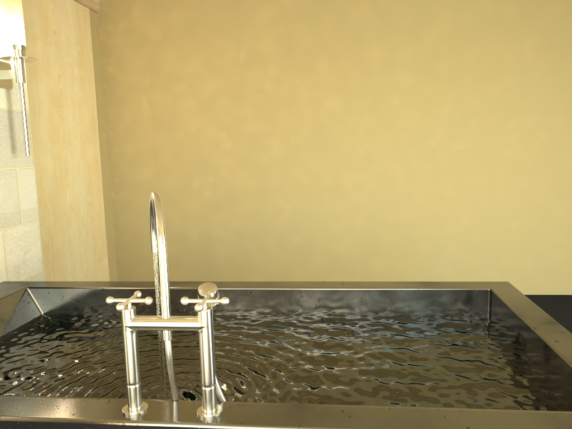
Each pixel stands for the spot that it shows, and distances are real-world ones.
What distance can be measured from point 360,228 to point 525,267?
1414 millimetres

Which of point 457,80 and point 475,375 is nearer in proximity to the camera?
point 475,375

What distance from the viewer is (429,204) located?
419cm

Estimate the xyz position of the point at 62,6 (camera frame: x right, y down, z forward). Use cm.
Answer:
(-169, -151, 373)

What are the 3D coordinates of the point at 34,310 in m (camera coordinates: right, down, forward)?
(-1.04, 0.43, 2.05)

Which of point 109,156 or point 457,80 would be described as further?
point 109,156

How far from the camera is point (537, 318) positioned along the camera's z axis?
153 centimetres

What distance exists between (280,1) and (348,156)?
140 centimetres

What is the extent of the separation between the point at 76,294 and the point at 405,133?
2.97 m

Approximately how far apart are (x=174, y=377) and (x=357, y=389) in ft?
1.77

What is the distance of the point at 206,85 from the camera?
14.1ft

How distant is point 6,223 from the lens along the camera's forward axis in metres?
2.59

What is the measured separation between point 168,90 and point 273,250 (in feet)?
5.50

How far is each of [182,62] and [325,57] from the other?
4.05ft

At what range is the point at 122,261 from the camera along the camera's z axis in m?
4.57

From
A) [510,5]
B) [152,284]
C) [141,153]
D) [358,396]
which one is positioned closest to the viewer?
[358,396]

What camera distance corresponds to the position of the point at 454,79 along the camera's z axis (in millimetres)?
4049

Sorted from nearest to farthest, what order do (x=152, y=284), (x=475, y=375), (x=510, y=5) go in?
(x=475, y=375) < (x=152, y=284) < (x=510, y=5)

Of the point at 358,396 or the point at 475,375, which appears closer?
the point at 358,396

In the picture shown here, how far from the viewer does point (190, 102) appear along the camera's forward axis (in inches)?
170

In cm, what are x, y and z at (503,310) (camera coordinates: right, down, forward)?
(75, 36, 172)

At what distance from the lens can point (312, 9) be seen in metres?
4.11

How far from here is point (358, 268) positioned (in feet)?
14.2
